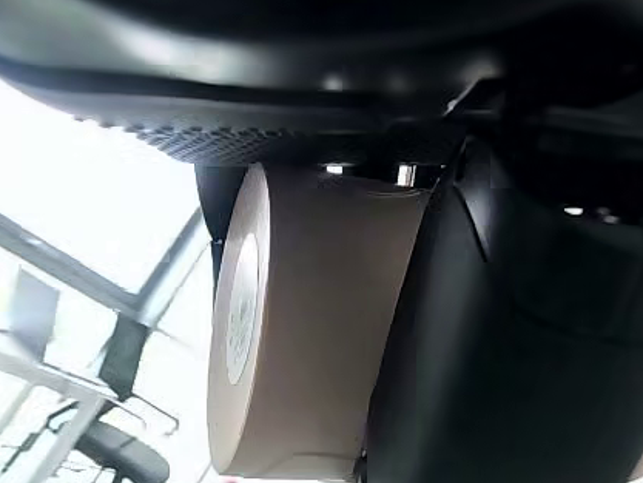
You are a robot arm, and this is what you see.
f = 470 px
In camera coordinates, the surface at (592, 462) has a depth of 6.1 cm.
Along the camera's viewing axis, the surface at (276, 297) is 8.0 cm out.
The estimated depth of the surface at (216, 446) from the camera is 9.4 cm.
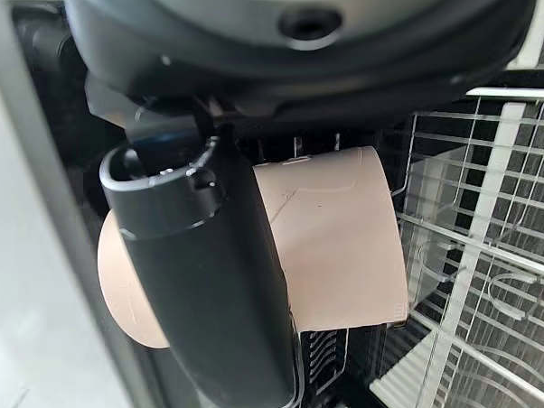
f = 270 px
In camera coordinates, the surface at (115, 344) has a depth of 16.7 cm.
Along the camera's viewing axis, the surface at (306, 262) is 9.8 cm out.
The estimated depth of the surface at (44, 288) from the camera is 13.9 cm.
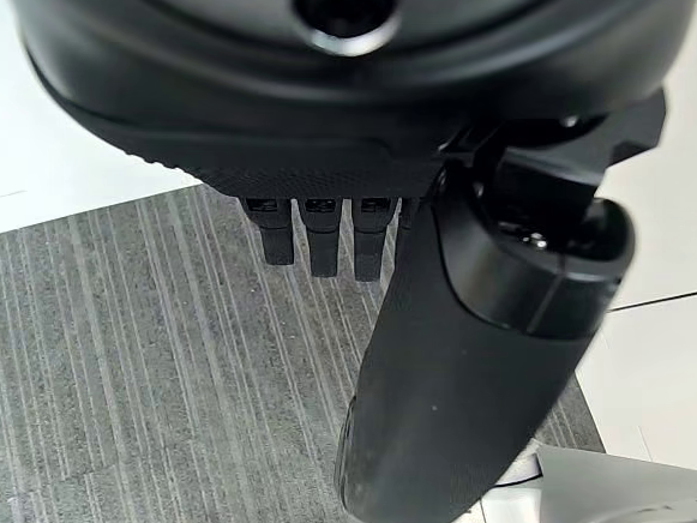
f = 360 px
In camera coordinates, the surface at (355, 416) has a depth of 10.1 cm.
Along the camera's viewing axis, the surface at (696, 252) is 38.7 cm out.
The estimated depth of the surface at (253, 179) from the camera is 7.4 cm.
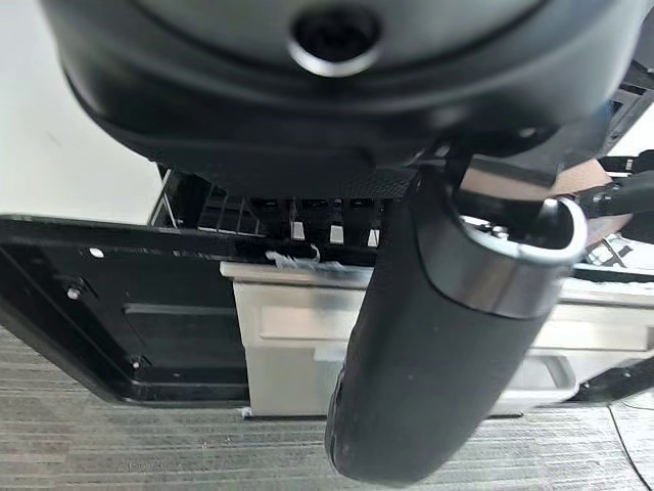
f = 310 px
In camera coordinates, the surface at (119, 40) has a depth of 4.2 cm.
Along the camera's viewing axis, the surface at (394, 439) is 8.6 cm out.
The estimated depth of the surface at (461, 435) from the camera is 8.1 cm.
